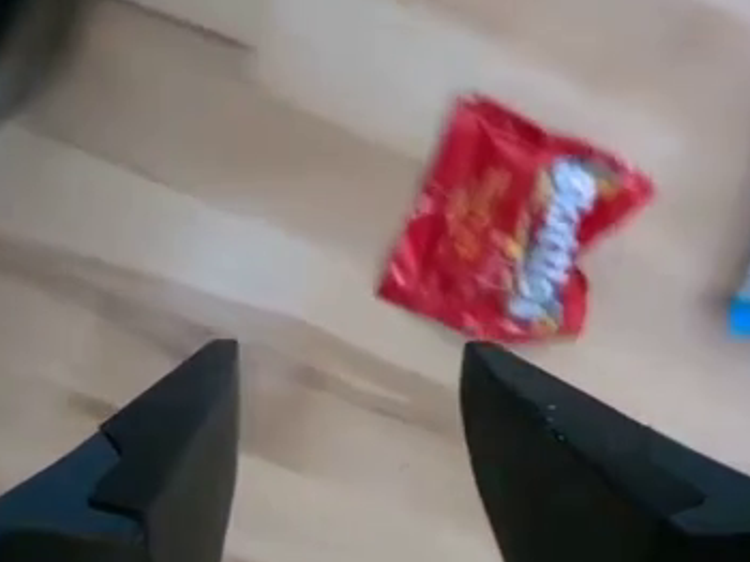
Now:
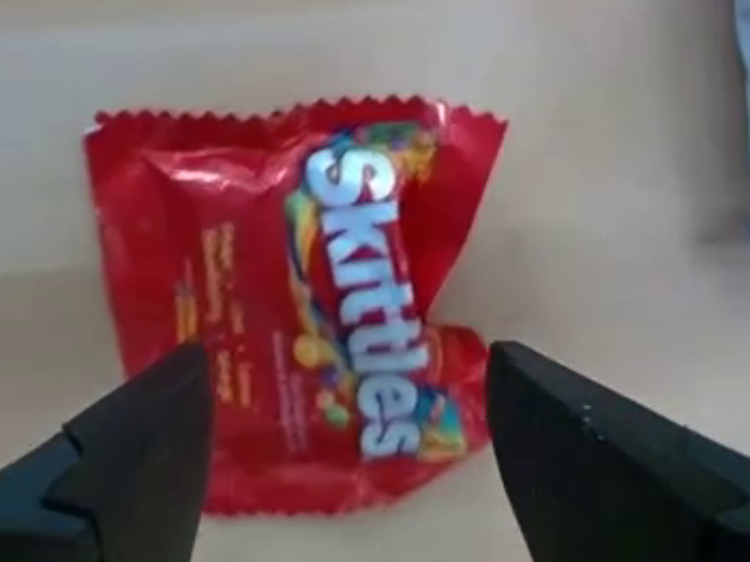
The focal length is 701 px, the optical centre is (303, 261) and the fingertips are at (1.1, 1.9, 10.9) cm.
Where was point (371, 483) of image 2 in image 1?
[504, 328]
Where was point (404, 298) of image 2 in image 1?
[572, 246]
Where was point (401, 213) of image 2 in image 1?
[590, 208]
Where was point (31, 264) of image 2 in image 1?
[394, 142]
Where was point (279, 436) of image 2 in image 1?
[470, 282]
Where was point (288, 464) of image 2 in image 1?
[465, 300]
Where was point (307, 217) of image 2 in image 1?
[544, 187]
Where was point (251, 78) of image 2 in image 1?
[548, 106]
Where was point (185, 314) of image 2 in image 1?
[460, 203]
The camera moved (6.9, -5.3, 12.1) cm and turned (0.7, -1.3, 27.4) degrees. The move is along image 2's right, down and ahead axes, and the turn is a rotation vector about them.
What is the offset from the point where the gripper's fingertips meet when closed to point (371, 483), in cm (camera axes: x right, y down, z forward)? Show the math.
In image 1: (504, 328)
Lens distortion: small
With the camera's turn undone = (504, 328) rotated by (-0.7, 1.3, -27.4) degrees = (531, 232)
Disparity in y = 232 - 483 = -251 px
Pixels from centre = 232 - 261 = -29 px
Depth = (focal length * move down - pixels from centre * move ahead) / disparity = (701 * (-5.3) - (-29) * 12.1) / (-251) = (-3715.3 - (-350.9)) / (-251) = -3364.4 / (-251) = 13.4 cm
Right of the camera = (x - centre x) * depth / focal length = (371 - 303) * 13.4 / 701 = 1.3 cm
Down from the camera = (y - centre y) * depth / focal length = (483 - 261) * 13.4 / 701 = 4.2 cm
From the fingertips = (right, down, depth) - fingertips = (1.3, 4.2, 13.4) - (1.1, 1.9, 10.9) = (0.2, 2.3, 2.5) cm
Would the fingertips close on that exact spot? no
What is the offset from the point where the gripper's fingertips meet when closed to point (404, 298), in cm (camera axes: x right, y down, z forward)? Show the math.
In image 1: (572, 246)
Lens distortion: small
With the camera's turn undone = (572, 246) rotated by (-0.7, 1.3, -27.4) degrees = (554, 127)
Disparity in y = 127 - 298 = -171 px
Pixels from centre = 127 - 261 = -134 px
Depth = (focal length * move down - pixels from centre * move ahead) / disparity = (701 * (-5.3) - (-134) * 12.1) / (-171) = (-3715.3 - (-1621.4)) / (-171) = -2093.9 / (-171) = 12.2 cm
Right of the camera = (x - centre x) * depth / focal length = (404 - 303) * 12.2 / 701 = 1.8 cm
Down from the camera = (y - centre y) * depth / focal length = (298 - 261) * 12.2 / 701 = 0.6 cm
From the fingertips = (right, down, depth) - fingertips = (1.8, 0.6, 12.2) - (1.1, 1.9, 10.9) = (0.7, -1.3, 1.3) cm
Would the fingertips close on that exact spot? no
